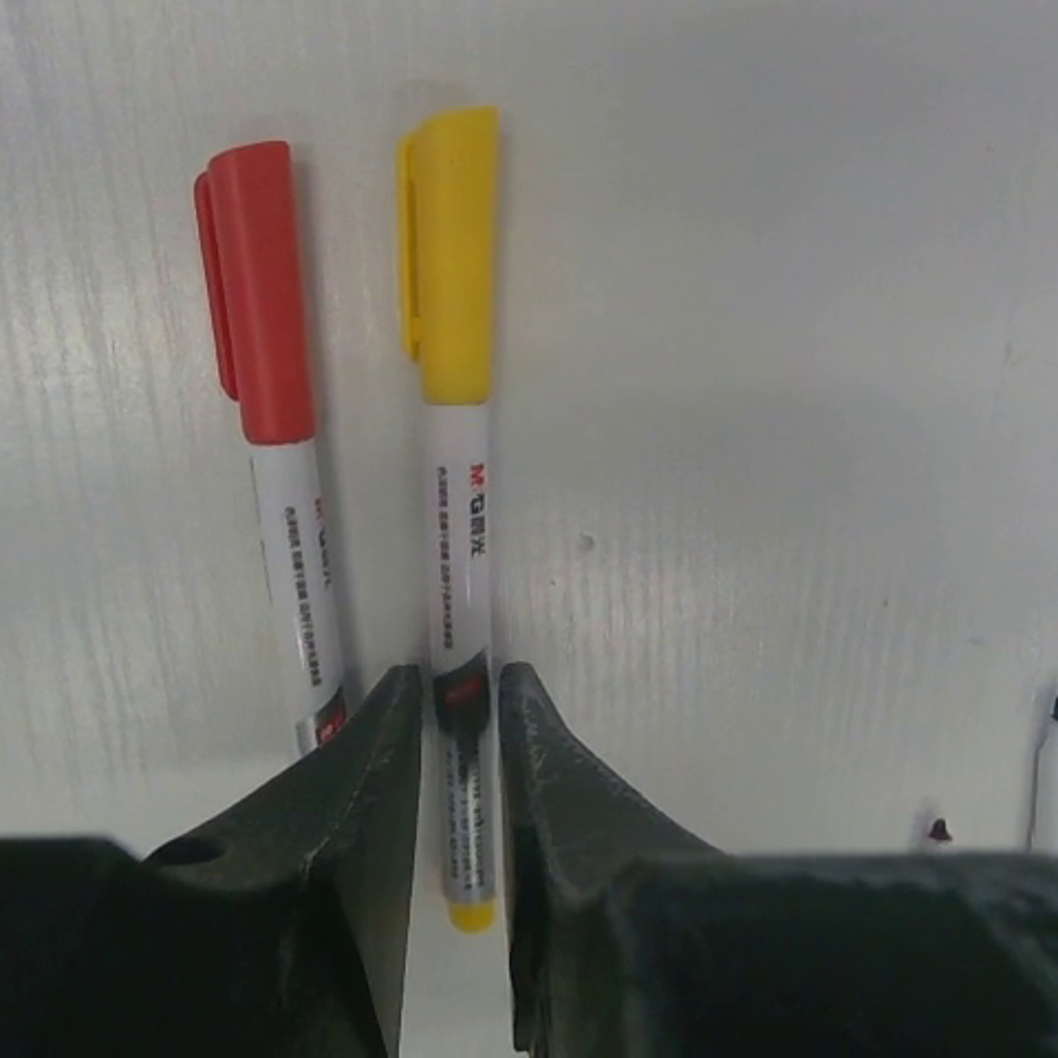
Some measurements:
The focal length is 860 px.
grip width for the red cap at (245,210): 0.5 inches
breadth of the yellow cap at (446,159): 0.5 inches
the red cap at (245,210) longest visible dimension: 1.6 inches
the yellow cap at (446,159) longest dimension: 1.6 inches
sensor-to-yellow cap at (446,159) distance: 4.7 inches
measured depth of the red cap at (245,210): 4.6 inches
